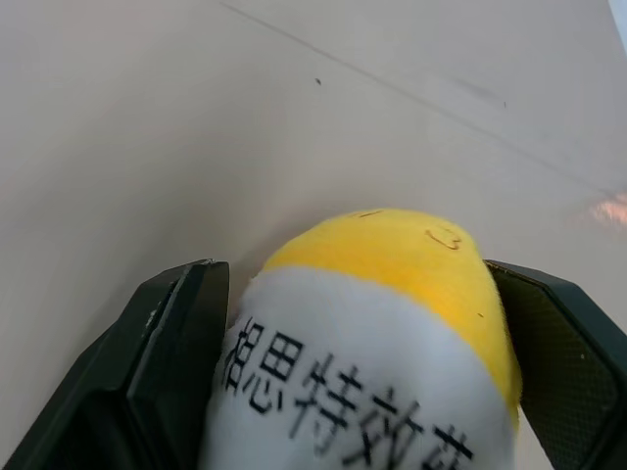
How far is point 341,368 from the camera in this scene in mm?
62

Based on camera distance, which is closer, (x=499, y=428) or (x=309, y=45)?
(x=499, y=428)

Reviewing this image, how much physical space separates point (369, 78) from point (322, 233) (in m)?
0.109

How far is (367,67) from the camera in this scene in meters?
0.168

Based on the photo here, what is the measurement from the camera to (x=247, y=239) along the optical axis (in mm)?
112

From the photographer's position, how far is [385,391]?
0.200ft

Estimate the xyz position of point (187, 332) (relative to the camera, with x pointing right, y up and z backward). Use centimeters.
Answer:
(-2.1, -1.7, -6.7)

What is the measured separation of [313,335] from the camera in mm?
65

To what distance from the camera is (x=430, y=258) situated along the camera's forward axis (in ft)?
0.247

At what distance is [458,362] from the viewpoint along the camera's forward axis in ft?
0.212

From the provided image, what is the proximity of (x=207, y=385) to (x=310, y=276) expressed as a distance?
0.028 metres

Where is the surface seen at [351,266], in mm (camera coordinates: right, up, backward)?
(8, -6, -72)

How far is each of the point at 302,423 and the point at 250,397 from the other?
0.010 meters

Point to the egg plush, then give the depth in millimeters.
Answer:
(376, 333), 64 millimeters

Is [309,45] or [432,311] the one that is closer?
[432,311]

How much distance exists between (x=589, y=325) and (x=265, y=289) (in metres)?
0.057

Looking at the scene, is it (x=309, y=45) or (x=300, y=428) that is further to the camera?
(x=309, y=45)

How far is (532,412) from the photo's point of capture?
0.076m
